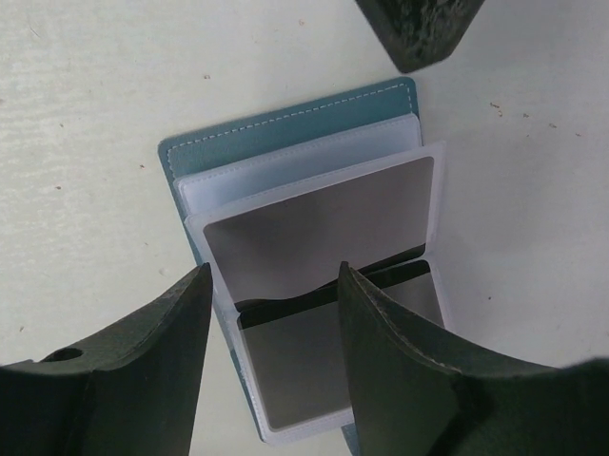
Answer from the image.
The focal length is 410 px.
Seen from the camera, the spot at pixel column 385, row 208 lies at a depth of 0.164 meters.
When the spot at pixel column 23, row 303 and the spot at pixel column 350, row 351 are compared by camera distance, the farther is the spot at pixel column 23, row 303.
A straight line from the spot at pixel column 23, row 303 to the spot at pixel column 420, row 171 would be 0.173 meters long.
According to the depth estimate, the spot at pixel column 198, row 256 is 0.169 meters from the camera.
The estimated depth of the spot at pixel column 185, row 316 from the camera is 0.101 meters.
